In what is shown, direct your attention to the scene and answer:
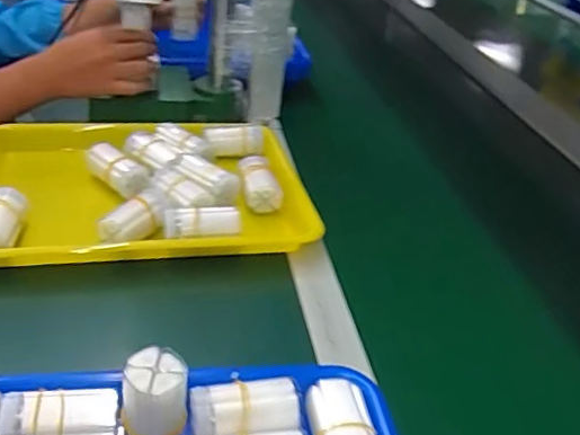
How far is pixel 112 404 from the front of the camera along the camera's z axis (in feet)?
1.297

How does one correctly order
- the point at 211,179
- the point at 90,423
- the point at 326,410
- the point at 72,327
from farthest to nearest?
the point at 211,179 > the point at 72,327 > the point at 326,410 > the point at 90,423

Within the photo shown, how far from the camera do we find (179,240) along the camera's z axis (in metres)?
0.560

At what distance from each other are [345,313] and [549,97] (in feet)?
5.116

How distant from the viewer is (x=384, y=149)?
1202mm

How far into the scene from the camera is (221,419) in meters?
0.404

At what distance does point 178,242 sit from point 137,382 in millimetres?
207

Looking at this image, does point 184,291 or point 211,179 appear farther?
point 211,179

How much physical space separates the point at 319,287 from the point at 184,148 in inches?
8.94

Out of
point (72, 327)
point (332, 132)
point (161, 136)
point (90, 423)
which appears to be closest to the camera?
point (90, 423)

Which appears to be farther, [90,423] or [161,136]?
[161,136]

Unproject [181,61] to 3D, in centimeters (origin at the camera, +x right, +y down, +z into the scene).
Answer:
(-15.6, -22.4, 89.1)

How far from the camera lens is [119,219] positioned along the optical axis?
56.6cm

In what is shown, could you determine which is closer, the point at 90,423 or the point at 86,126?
the point at 90,423

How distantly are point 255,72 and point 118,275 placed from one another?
0.375 m

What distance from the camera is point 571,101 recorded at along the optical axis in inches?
73.30

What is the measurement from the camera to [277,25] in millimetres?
787

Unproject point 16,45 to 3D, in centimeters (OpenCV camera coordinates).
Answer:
(-44.1, -27.6, 98.6)

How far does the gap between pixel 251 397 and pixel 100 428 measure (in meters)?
0.095

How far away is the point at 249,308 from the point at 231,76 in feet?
1.219

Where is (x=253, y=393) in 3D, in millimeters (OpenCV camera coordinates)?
(-24, 114, 414)

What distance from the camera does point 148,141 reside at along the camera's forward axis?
698mm

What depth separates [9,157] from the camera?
716 mm
